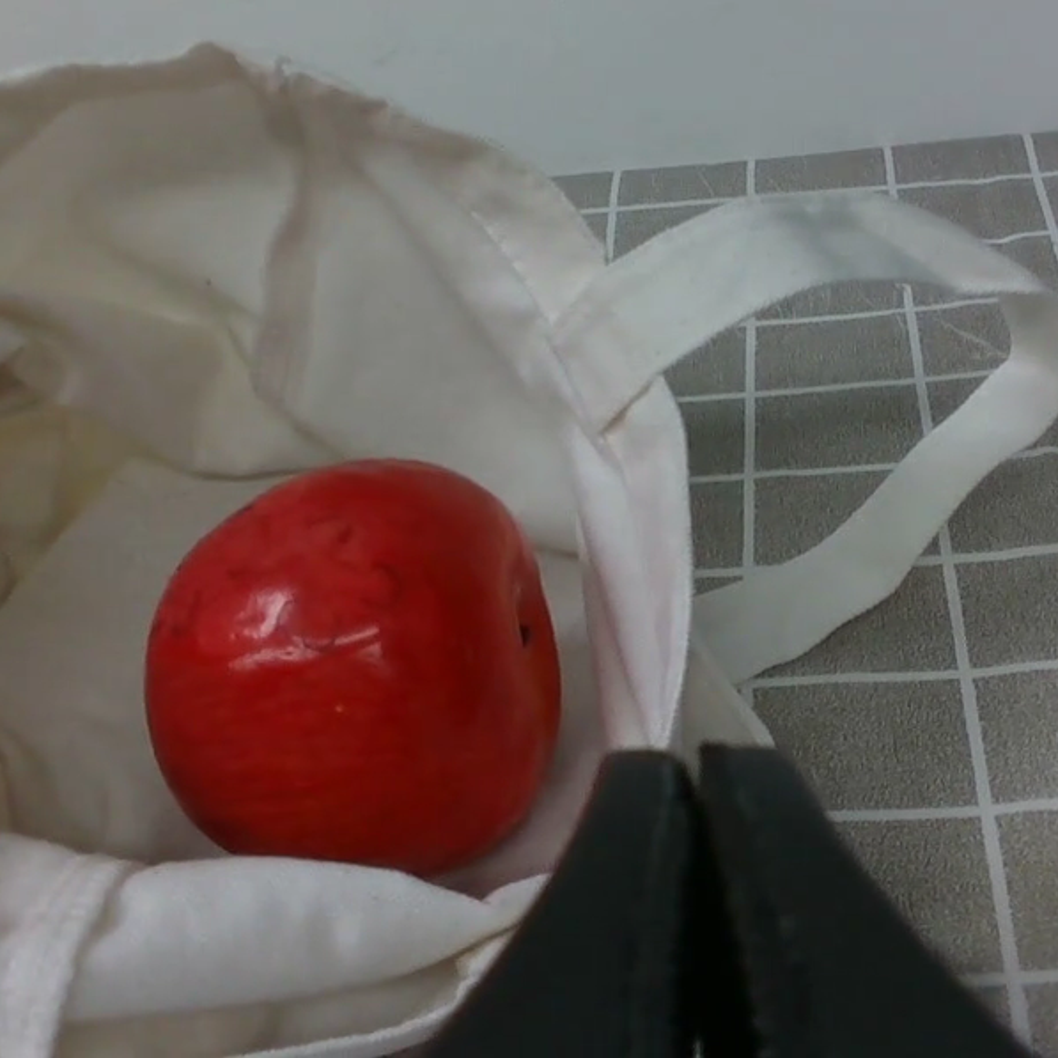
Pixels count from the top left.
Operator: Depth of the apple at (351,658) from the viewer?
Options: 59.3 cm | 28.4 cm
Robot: 28.4 cm
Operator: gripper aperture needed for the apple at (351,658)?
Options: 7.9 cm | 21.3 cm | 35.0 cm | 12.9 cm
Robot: 7.9 cm
